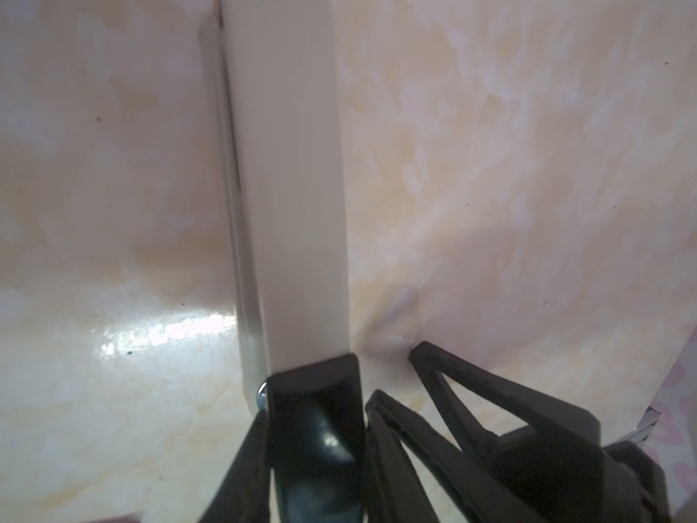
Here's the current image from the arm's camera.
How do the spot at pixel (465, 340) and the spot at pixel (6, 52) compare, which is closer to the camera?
The spot at pixel (6, 52)
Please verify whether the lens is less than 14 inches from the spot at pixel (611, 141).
Yes
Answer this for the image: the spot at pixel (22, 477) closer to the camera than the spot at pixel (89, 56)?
No
